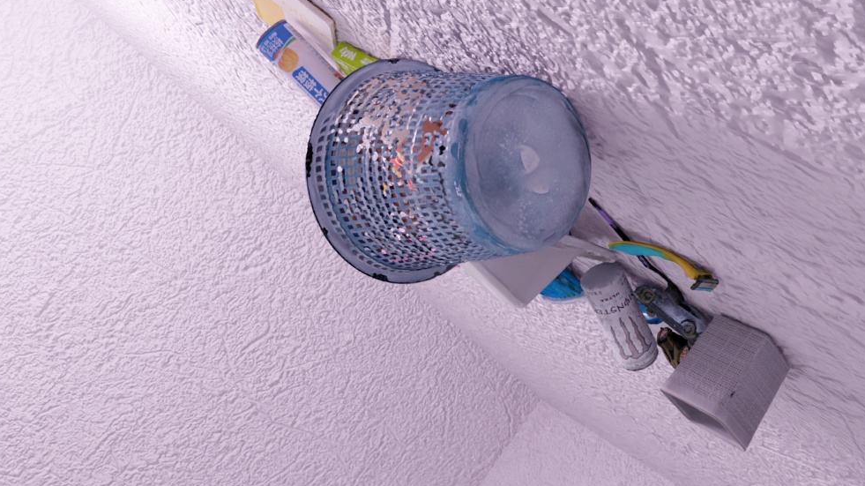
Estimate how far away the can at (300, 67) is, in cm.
104.6
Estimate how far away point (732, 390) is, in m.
0.874
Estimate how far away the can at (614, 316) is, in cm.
105.8
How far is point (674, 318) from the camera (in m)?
0.979
